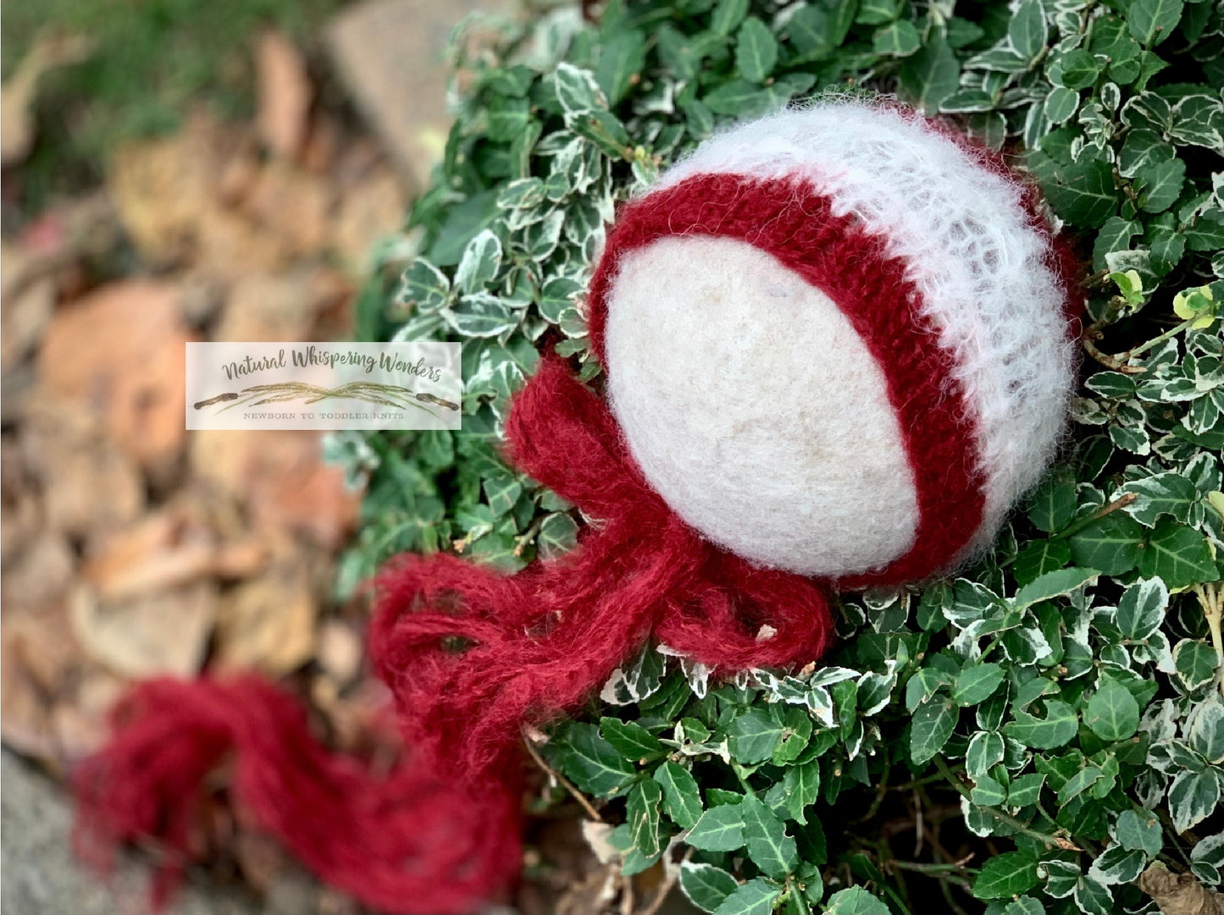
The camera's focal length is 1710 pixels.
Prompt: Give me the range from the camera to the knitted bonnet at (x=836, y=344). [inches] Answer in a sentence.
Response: Looking through the camera, the knitted bonnet at (x=836, y=344) is about 15.8 in away.

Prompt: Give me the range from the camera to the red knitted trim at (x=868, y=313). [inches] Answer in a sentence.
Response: Looking through the camera, the red knitted trim at (x=868, y=313) is about 15.7 in away.

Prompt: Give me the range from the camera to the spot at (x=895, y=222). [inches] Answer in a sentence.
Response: Looking through the camera, the spot at (x=895, y=222) is about 15.9 in away.

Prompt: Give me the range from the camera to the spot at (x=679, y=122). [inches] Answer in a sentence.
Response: Looking through the camera, the spot at (x=679, y=122) is about 20.1 in away.

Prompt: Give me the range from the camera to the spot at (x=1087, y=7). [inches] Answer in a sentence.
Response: Looking through the camera, the spot at (x=1087, y=7) is about 18.5 in away.

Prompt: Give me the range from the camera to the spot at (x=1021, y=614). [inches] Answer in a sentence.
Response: Looking through the camera, the spot at (x=1021, y=614) is about 17.4 in away.

